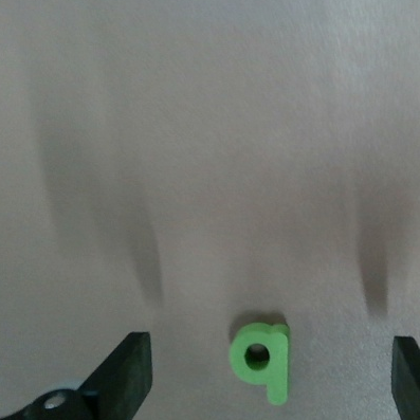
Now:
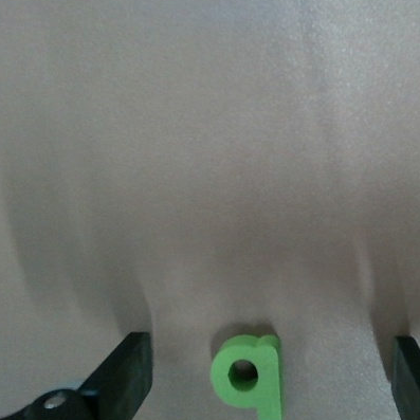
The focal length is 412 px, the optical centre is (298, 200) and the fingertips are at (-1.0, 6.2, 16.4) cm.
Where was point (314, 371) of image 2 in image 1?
[317, 357]
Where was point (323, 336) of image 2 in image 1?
[326, 328]
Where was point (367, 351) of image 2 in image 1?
[363, 343]
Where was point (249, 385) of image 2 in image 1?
[261, 365]
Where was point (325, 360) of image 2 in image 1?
[326, 348]
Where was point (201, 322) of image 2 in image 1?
[221, 308]
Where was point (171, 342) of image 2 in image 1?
[196, 324]
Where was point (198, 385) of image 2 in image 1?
[217, 363]
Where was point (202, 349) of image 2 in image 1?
[222, 332]
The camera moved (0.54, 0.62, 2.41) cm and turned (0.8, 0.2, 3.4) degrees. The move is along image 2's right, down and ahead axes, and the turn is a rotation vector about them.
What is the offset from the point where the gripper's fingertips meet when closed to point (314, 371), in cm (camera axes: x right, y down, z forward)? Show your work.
Match in image 1: (317, 357)
Lens distortion: small
Corrected for the turn = (317, 357) rotated by (-0.8, -0.2, -3.4) degrees = (325, 362)
Shift in x = 325 - 314 = 11 px
Pixels from centre = 325 - 298 = 27 px
Depth = (focal length * move right - pixels from centre * move ahead) / shift = (412 * 0.54 - 27 * 2.41) / 11 = (222.48 - 65.07) / 11 = 157.41 / 11 = 14.3 cm
Right of the camera = (x - centre x) * depth / focal length = (314 - 298) * 14.3 / 412 = 0.6 cm
Down from the camera = (y - centre y) * depth / focal length = (371 - 200) * 14.3 / 412 = 5.9 cm
From the fingertips = (right, down, depth) - fingertips = (0.6, 5.9, 14.3) - (-1.0, 6.2, 16.4) = (1.6, -0.3, -2.1) cm
Between the fingers? yes
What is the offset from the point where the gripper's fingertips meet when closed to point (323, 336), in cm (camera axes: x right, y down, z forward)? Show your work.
Match in image 1: (326, 328)
Lens distortion: small
Corrected for the turn = (326, 328) rotated by (-0.8, -0.2, -3.4) degrees = (332, 332)
Shift in x = 332 - 323 = 9 px, too small to triangulate
Depth by eye ≈ 14.7 cm
Right of the camera = (x - centre x) * depth / focal length = (323 - 298) * 14.7 / 412 = 0.9 cm
Down from the camera = (y - centre y) * depth / focal length = (336 - 200) * 14.7 / 412 = 4.9 cm
From the fingertips = (right, down, depth) - fingertips = (0.9, 4.9, 14.7) - (-1.0, 6.2, 16.4) = (1.9, -1.3, -1.7) cm
Between the fingers? maybe
